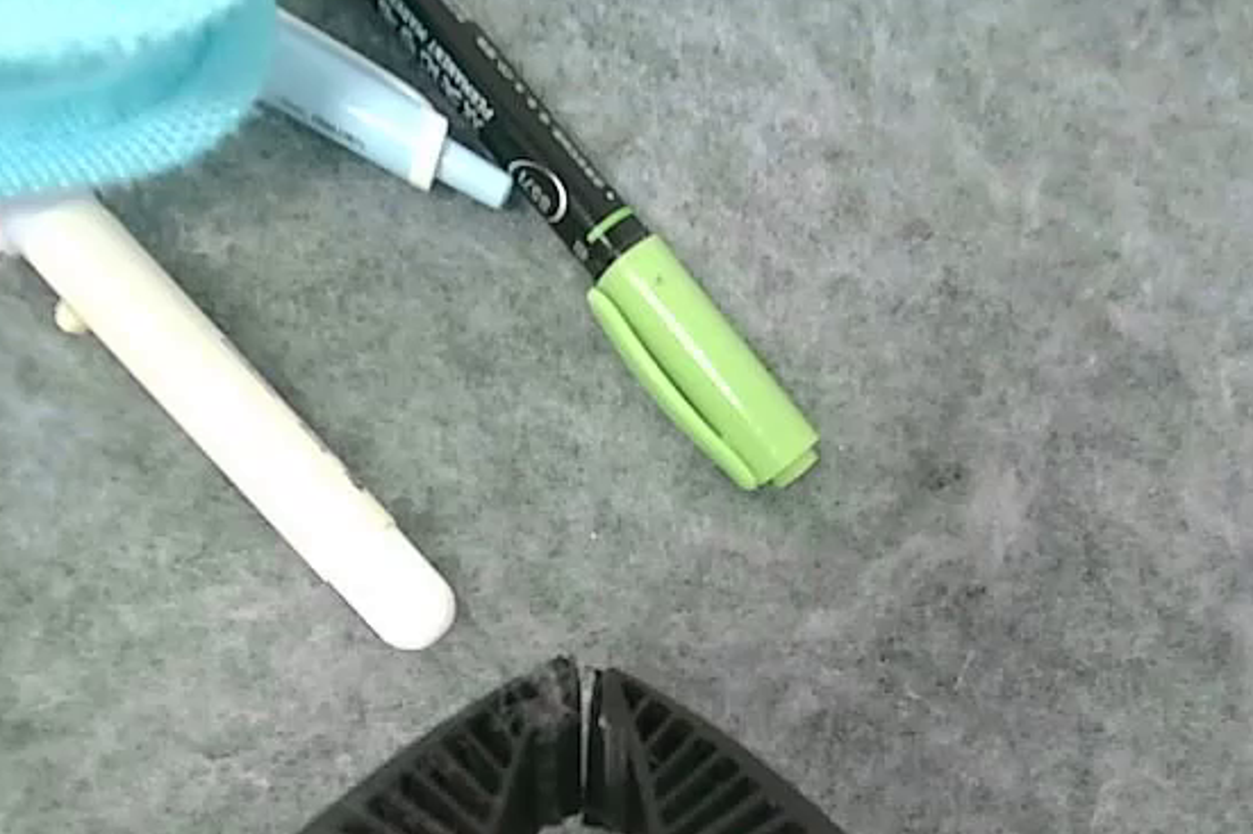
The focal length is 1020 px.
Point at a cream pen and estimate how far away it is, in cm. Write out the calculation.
Location: (230, 419)
Endpoints: (5, 203), (453, 616)
Apparent span = √((453 − 5)² + (616 − 203)²) = 609 px
Real span ≈ 7.9 cm
Distance = focal length × real span / apparent span = 1020 × 7.9 / 609 = 13.2 cm
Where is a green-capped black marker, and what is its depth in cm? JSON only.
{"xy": [694, 371], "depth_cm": 14.6}
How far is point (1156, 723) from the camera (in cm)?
16.1
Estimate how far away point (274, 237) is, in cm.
15.1
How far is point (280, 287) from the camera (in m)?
0.15
